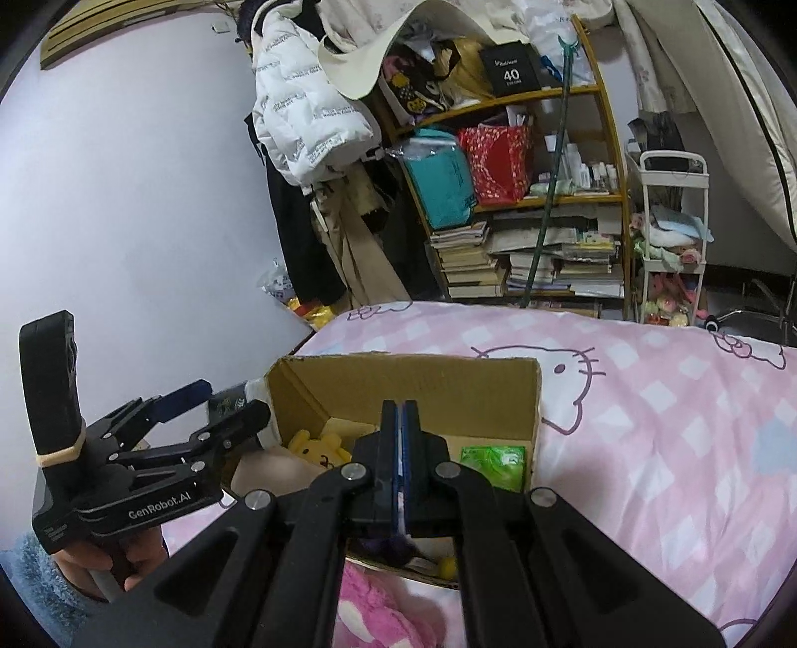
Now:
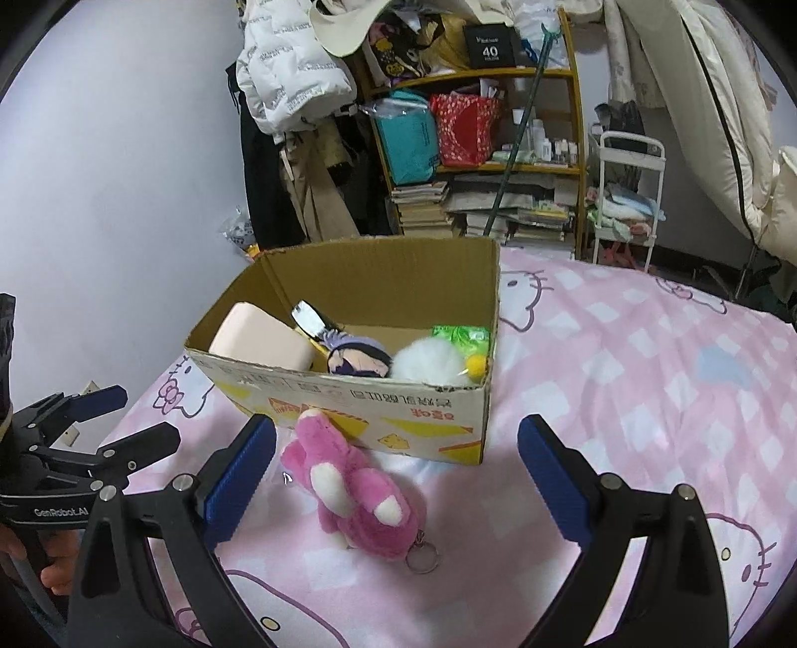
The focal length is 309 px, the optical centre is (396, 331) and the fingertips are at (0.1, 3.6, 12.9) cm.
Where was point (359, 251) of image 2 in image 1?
[381, 366]
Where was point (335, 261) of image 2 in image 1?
[357, 373]
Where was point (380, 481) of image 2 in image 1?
[395, 624]
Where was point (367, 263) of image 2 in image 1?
[391, 377]
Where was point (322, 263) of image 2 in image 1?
[344, 374]
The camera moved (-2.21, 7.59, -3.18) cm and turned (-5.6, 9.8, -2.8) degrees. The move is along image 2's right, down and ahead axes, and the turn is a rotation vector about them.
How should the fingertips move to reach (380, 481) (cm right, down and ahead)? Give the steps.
In image 1: (395, 624)
Lens distortion: too large to triangulate
Estimated depth ≈ 16.9 cm
Right of the camera ≈ -1.0 cm
Down from the camera ≈ 9.0 cm
From the fingertips = (right, down, depth) - fingertips = (-1.0, 9.0, 16.9) - (0.1, 3.6, 12.9) = (-1.1, 5.4, 4.0) cm
Is that point where the fingertips would close? no
